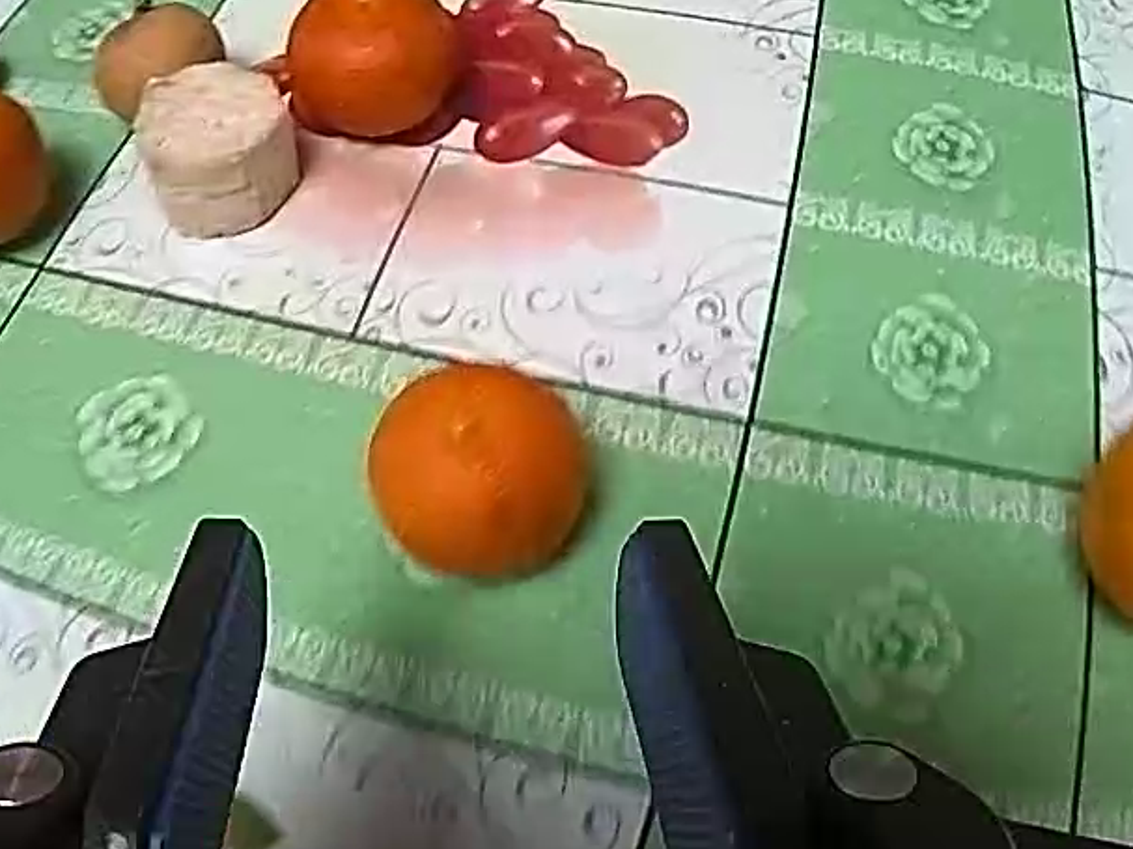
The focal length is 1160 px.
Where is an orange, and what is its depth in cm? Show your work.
Pixel: (480, 473)
Opposite edges: (364, 454), (597, 489)
Size in the image = √((597 − 364)² + (489 − 454)²) = 236 px
Real size ≈ 3.3 cm
Depth = focal length × real size / size in the image = 1160 × 3.3 / 236 = 16.2 cm
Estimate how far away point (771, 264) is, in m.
0.196
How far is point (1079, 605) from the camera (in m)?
0.146
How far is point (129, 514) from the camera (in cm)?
18.1
